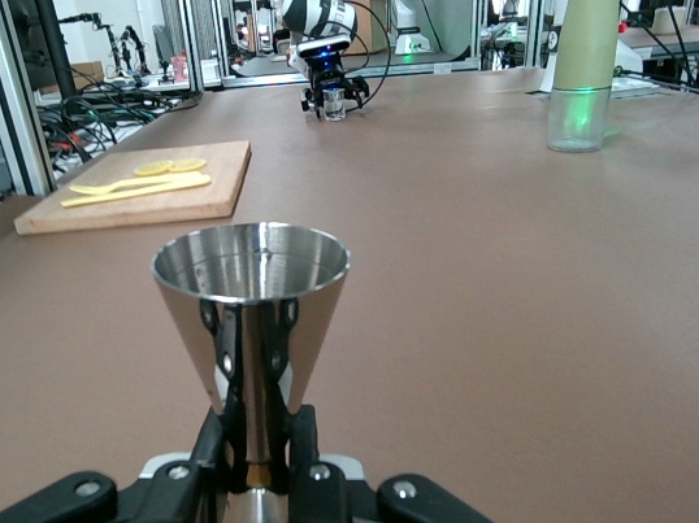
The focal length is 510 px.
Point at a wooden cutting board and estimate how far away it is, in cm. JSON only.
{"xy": [212, 200], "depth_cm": 55.7}
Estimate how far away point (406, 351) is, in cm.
30.5
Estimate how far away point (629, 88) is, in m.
1.065
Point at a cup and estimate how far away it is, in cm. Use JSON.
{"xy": [333, 96], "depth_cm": 108.5}
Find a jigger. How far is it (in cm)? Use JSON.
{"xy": [257, 328], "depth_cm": 10.8}
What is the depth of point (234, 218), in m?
0.551
